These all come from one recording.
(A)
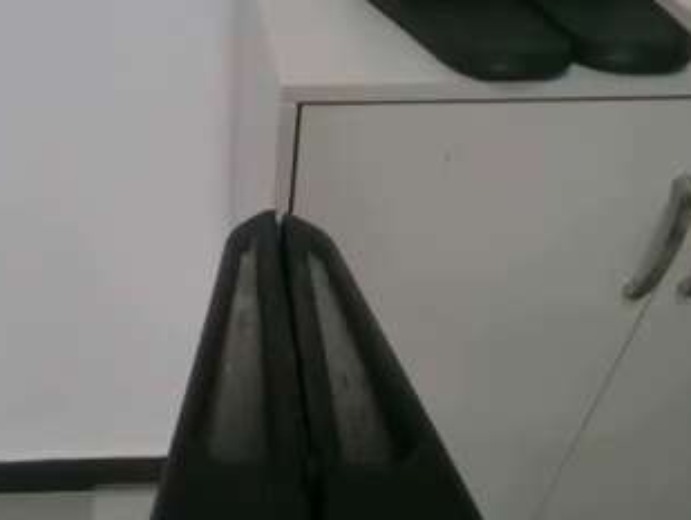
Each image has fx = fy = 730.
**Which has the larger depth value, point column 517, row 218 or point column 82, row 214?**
Point column 82, row 214 is farther.

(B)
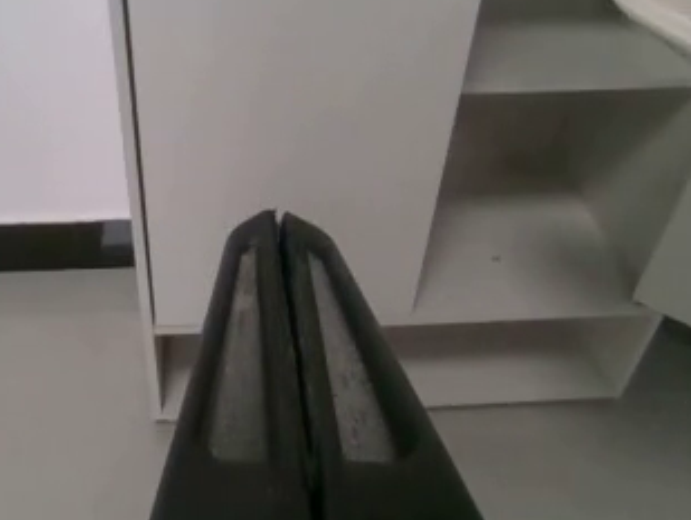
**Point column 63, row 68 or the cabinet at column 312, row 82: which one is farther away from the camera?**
Point column 63, row 68 is more distant.

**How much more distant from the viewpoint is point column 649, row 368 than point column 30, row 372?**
by 147 millimeters

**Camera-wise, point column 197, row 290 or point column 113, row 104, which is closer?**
Point column 197, row 290 is closer.

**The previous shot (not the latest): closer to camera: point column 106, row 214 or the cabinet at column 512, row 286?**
The cabinet at column 512, row 286.

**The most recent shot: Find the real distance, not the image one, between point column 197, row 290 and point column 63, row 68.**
roughly 336 millimeters

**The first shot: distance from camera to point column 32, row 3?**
Close to 609 millimeters.

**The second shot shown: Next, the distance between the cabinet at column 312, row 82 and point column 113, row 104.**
Just about 363 millimeters.

